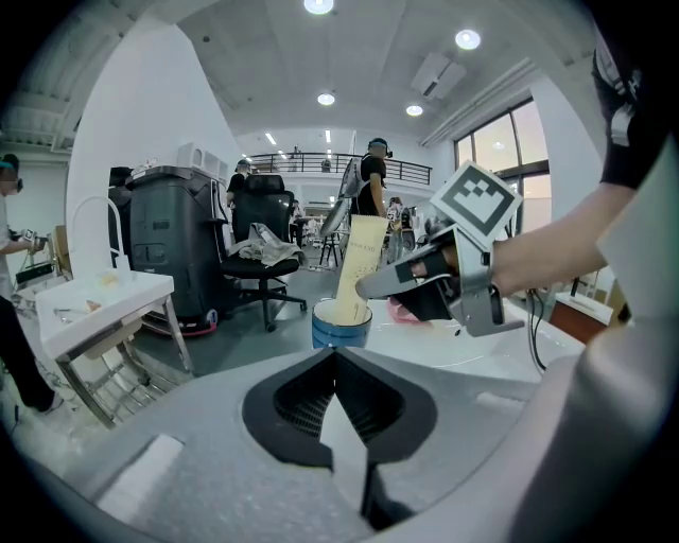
Between point x=346, y=284 and point x=266, y=219, which is nearer the lens? -> point x=346, y=284
Pick the farther one: point x=428, y=181 or the flat cream toothbrush near x=358, y=259. -> point x=428, y=181
Work out how far the flat cream toothbrush near x=358, y=259 is from point x=266, y=219. Roughly is fine. -> 1.29 m
Ranking point x=429, y=350 and point x=388, y=184 by distance from the camera, which comes out farther? -> point x=388, y=184
Distance from camera: which is greater, point x=379, y=130 or point x=265, y=345? -> point x=379, y=130
Quick check: how far is point x=379, y=130 from point x=265, y=345? Roughly is fine. -> 7.24 m
